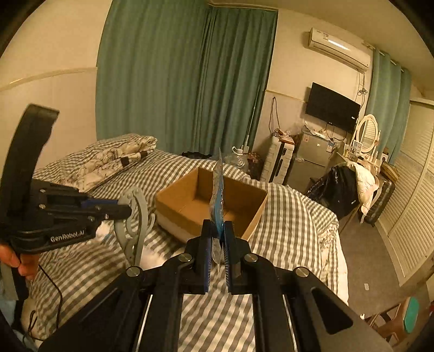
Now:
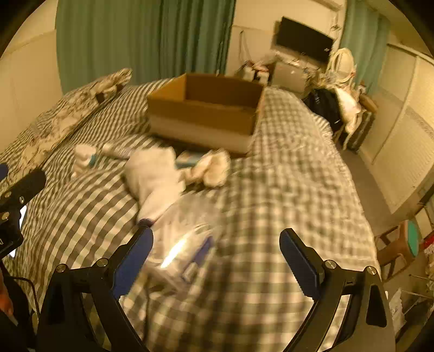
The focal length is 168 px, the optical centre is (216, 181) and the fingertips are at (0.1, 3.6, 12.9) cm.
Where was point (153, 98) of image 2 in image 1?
[160, 200]
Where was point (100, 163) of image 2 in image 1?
[111, 242]
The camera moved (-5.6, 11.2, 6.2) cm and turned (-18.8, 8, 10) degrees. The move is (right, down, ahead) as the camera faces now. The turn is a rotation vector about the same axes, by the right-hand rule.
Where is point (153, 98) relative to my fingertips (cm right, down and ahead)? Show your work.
Match in image 1: (160, 200)
Lens distortion: too large to triangulate
Depth by eye: about 26.9 cm
Right of the camera: about -11.7 cm
Down from the camera: about -15.5 cm
From the fingertips = (right, down, depth) - fingertips = (-11.7, -15.5, 26.9) - (0.1, 3.6, 12.9) = (-11.8, -19.1, 14.0) cm
Between the fingers? no
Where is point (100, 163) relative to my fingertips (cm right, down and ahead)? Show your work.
Match in image 1: (111, 242)
Lens distortion: too large to triangulate
Depth by eye: about 24.5 cm
Right of the camera: about -20.7 cm
Down from the camera: about -3.3 cm
From the fingertips = (right, down, depth) - fingertips = (-20.7, -3.3, 24.5) - (0.1, 3.6, 12.9) = (-20.8, -6.9, 11.6) cm
Between the fingers? no
